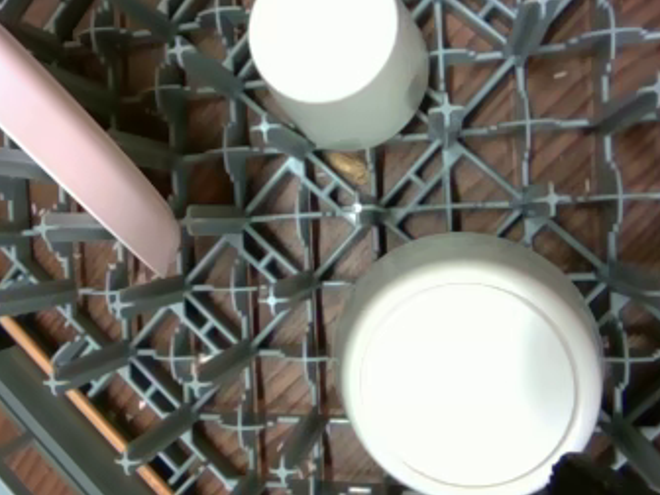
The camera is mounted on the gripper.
Input: Between saying the cup is on the photo's right and saying it is on the photo's left, which is the mistake, the first or the second?
Output: the second
Input: Moving the cup away from the photo's centre by pulling: which side is the puller on, right or left?
Output: right
